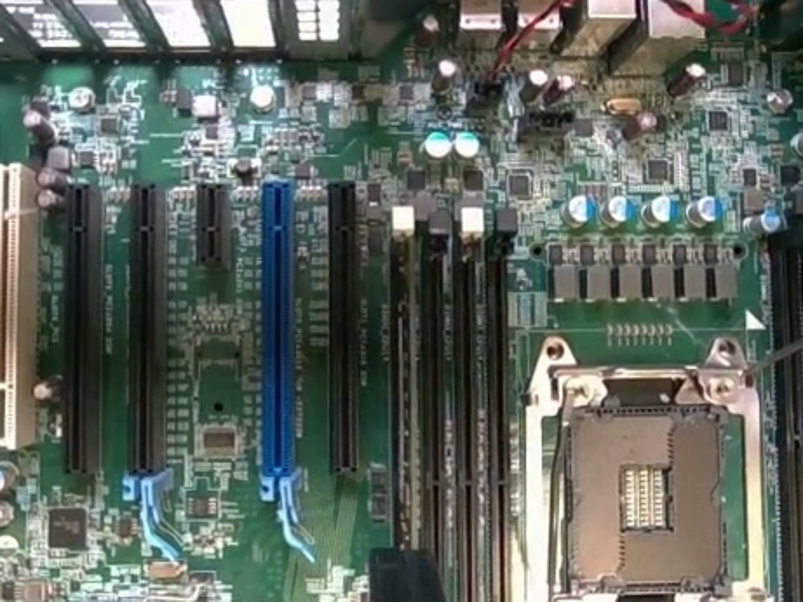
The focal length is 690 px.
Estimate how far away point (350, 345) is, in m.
0.21
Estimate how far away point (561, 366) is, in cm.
21.8
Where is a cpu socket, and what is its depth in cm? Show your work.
Position in the image: (648, 494)
Edge pixels: (524, 490), (764, 492)
Span in the image = √((764 − 524)² + (492 − 490)²) = 240 px
Actual span ≈ 7.8 cm
Distance from the camera = focal length × actual span ÷ span in the image = 690 × 7.8 ÷ 240 = 22.4 cm
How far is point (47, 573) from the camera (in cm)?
21.4
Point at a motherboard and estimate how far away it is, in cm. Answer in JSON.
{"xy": [229, 322], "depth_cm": 21.9}
